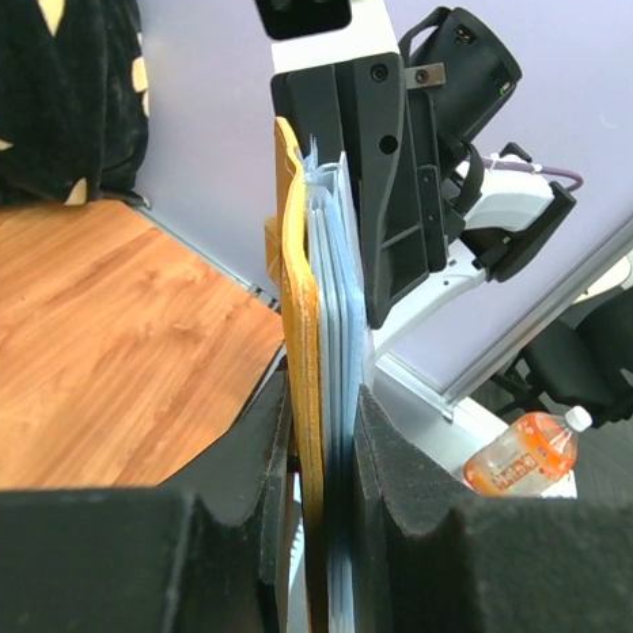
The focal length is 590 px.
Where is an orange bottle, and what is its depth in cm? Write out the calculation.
Position in the image: (525, 459)
Opposite edges: (510, 427), (555, 481)
Span in the image = √((555 − 510)² + (481 − 427)²) = 70 px
Actual span ≈ 9.2 cm
Depth = focal length × actual span / span in the image = 590 × 9.2 / 70 = 77.5 cm
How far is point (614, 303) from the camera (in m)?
2.74
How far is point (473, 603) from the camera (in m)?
0.03
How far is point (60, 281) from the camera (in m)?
0.71
